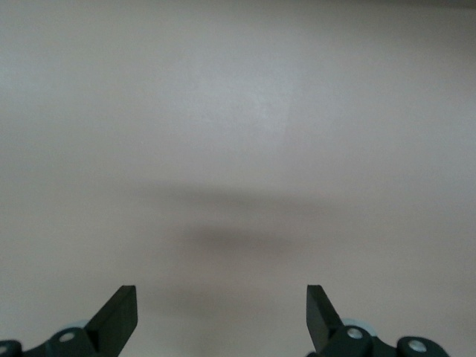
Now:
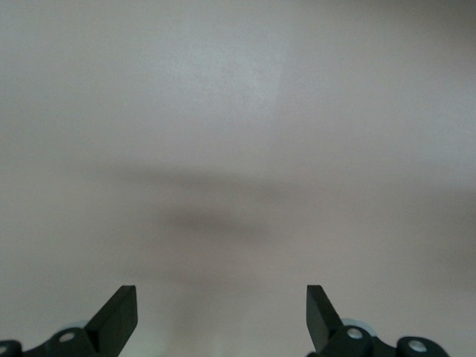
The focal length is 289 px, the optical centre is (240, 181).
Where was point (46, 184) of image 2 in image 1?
[72, 218]
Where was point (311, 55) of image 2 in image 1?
[318, 86]
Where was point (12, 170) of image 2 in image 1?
[43, 207]
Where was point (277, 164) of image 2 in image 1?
[289, 194]
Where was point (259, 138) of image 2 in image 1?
[271, 169]
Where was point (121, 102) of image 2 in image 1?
[138, 140]
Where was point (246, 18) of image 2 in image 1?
[252, 56]
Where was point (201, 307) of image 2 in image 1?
[219, 339]
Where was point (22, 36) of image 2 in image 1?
[53, 88]
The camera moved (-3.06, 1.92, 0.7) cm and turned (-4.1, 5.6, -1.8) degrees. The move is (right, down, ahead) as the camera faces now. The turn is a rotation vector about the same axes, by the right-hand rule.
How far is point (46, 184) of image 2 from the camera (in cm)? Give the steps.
Same point in image 1: (72, 218)
Lens distortion: small
Corrected for the turn = (72, 218) rotated by (4.1, -5.6, 1.8) degrees = (32, 193)
Shift in x = 32 - 46 = -14 px
Pixels from centre = 32 - 240 = -208 px
Depth = (focal length · move right - pixels from centre · move ahead) / shift = (289 · (-3.06) - (-208) · 0.7) / (-14) = (-884.34 - (-145.6)) / (-14) = -738.74 / (-14) = 52.8 cm
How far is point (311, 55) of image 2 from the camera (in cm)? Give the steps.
Same point in image 1: (318, 86)
Lens distortion: small
Corrected for the turn = (318, 86) rotated by (4.1, -5.6, 1.8) degrees = (293, 67)
Shift in x = 293 - 311 = -18 px
Pixels from centre = 293 - 240 = 53 px
Depth = (focal length · move right - pixels from centre · move ahead) / shift = (289 · (-3.06) - 53 · 0.7) / (-18) = (-884.34 - 37.1) / (-18) = -921.44 / (-18) = 51.2 cm
